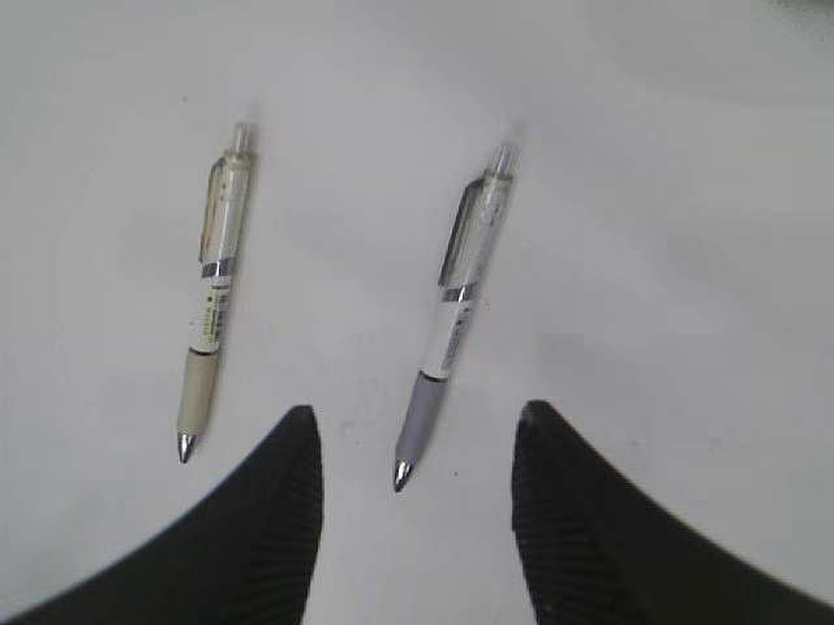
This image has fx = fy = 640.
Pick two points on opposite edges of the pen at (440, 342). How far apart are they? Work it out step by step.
Real size ≈ 14.7 cm
Endpoints: (396, 491), (500, 146)
Apparent size = √((500 - 396)² + (491 - 146)²) = 360 px
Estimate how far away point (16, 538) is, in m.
0.32
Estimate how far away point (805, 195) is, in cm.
22.3
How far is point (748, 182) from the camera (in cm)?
22.6
